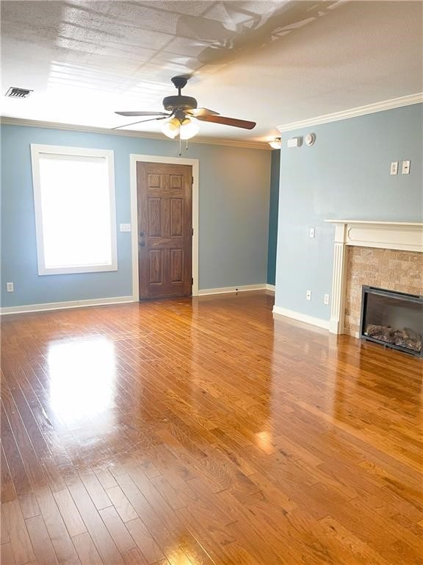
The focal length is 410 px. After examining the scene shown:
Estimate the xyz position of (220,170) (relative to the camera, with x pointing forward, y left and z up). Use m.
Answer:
(6.89, -0.15, 1.87)

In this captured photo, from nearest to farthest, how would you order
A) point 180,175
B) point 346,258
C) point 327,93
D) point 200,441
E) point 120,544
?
point 120,544, point 200,441, point 327,93, point 346,258, point 180,175

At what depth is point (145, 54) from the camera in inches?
113

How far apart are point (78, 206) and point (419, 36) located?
471cm

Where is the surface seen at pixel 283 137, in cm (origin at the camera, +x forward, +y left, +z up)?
(555, -96, 194)

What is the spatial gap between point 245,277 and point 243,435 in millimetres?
4921

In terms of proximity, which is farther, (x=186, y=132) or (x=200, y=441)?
(x=186, y=132)

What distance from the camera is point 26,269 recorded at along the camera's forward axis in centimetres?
562

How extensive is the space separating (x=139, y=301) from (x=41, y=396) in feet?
11.0

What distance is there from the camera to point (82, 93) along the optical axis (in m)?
3.98

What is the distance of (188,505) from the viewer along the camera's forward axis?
2.01 meters

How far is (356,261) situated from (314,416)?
2253 mm

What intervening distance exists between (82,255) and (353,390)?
4307mm

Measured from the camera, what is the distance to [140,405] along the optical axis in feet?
9.98

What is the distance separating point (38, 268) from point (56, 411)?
322 centimetres

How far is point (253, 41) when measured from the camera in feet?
8.64

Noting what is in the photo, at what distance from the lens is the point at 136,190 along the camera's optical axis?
6254 mm

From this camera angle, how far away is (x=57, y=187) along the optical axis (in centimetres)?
579

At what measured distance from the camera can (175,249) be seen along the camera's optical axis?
673cm

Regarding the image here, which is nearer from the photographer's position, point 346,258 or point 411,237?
point 411,237

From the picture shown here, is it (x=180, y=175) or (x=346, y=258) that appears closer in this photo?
(x=346, y=258)

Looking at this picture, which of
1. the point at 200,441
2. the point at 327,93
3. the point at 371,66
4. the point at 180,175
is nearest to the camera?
the point at 200,441

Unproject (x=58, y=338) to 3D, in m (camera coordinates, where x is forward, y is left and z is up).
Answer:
(4.61, 1.71, -0.62)
